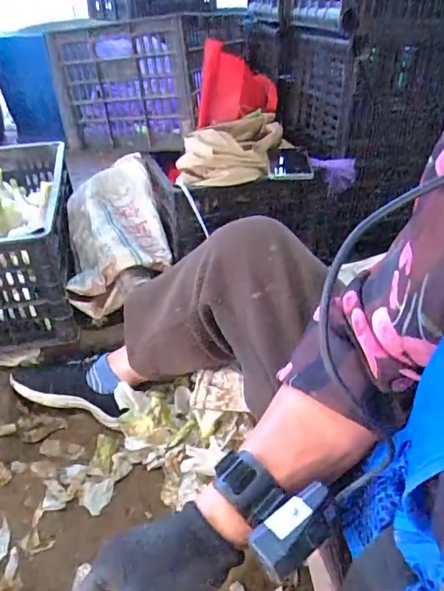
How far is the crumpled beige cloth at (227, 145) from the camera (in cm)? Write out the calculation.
Endpoints: (179, 179), (292, 145)
Physical size ≈ 22.5 cm
Size in pixels = √((292 − 179)² + (179 − 145)²) = 118 px
Focal length ≈ 460 px
Depth = focal length × physical size ÷ size in pixels = 460 × 22.5 ÷ 118 = 87.7 cm
